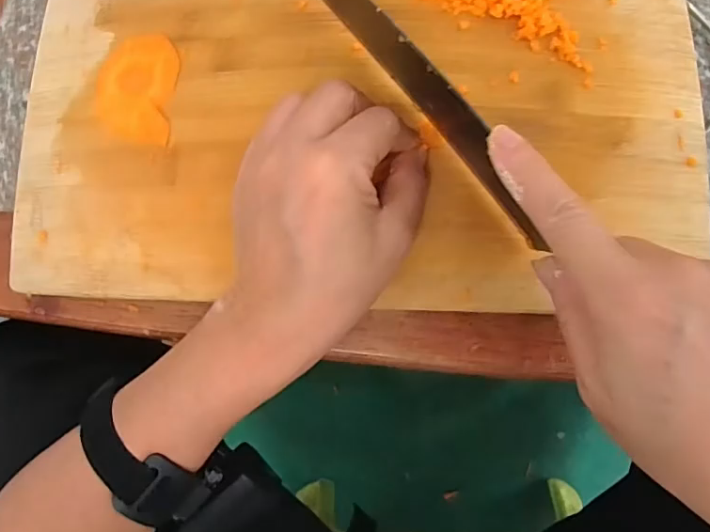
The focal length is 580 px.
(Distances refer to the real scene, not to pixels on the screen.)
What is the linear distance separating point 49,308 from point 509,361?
10.06 inches

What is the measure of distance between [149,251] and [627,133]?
245mm

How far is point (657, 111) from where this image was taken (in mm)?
260

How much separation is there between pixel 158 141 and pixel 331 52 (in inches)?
3.87

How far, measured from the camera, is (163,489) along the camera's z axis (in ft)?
0.755

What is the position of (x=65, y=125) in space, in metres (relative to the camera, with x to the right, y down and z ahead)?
(-0.160, -0.080, 0.287)

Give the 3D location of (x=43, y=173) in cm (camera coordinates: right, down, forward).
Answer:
(-17.2, -5.3, 28.7)

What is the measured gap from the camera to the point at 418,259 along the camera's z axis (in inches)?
10.53

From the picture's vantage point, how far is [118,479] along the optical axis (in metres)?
0.224

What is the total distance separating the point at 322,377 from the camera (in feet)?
2.308

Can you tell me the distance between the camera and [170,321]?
297mm

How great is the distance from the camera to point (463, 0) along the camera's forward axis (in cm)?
26.9

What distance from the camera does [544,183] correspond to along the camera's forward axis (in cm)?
18.0

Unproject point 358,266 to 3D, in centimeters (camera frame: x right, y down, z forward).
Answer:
(0.1, 0.0, 22.1)

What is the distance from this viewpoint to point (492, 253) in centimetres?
26.4

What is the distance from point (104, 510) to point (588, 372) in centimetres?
20.9
